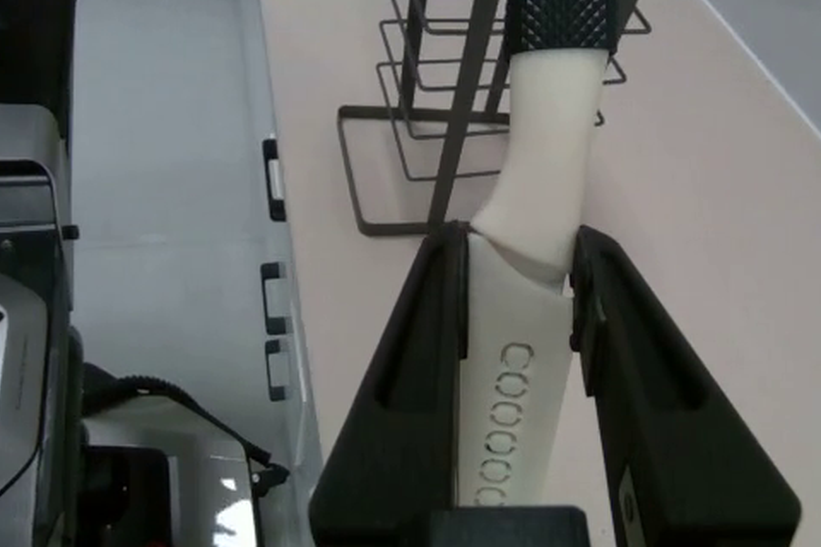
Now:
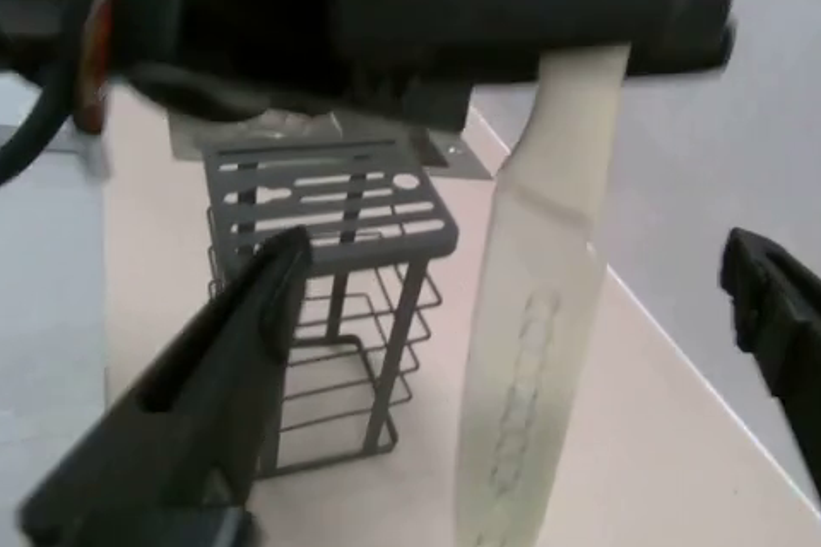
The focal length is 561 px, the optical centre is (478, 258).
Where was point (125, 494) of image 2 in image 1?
on the gripper
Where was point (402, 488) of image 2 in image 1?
hidden
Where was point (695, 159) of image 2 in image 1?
out of view
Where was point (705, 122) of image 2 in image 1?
out of view
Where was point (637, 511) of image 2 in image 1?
[807, 304]
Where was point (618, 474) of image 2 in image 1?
[787, 267]
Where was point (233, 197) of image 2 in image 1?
out of view
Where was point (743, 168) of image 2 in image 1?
out of view
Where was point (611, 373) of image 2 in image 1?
[782, 171]
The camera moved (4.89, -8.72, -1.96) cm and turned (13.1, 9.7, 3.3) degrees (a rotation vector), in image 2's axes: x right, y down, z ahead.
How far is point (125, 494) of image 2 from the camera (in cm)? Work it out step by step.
Match in image 1: it moves with the camera, so can't triangulate
Depth by eye: about 6.3 cm
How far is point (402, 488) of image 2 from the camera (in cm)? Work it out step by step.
Match in image 1: hidden, so can't triangulate
Depth by eye: about 41.2 cm
